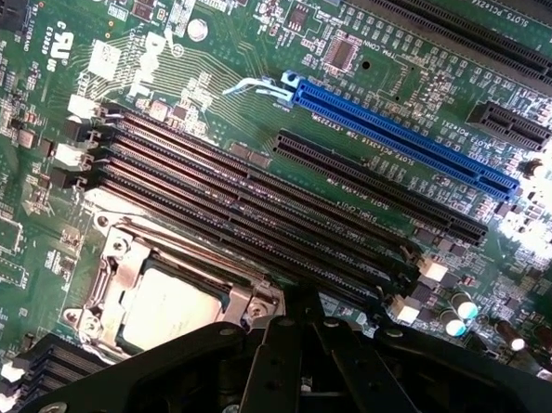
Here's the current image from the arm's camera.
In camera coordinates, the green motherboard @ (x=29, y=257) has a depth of 0.177m.
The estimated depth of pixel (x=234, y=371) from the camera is 0.102m.
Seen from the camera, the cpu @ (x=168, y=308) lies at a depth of 0.167m.
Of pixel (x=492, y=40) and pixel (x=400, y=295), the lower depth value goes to pixel (x=492, y=40).
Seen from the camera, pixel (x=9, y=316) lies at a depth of 0.187m.
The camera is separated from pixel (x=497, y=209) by 0.148m.
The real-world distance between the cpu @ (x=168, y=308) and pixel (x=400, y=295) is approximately 0.102m.
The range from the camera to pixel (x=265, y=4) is 0.138m.
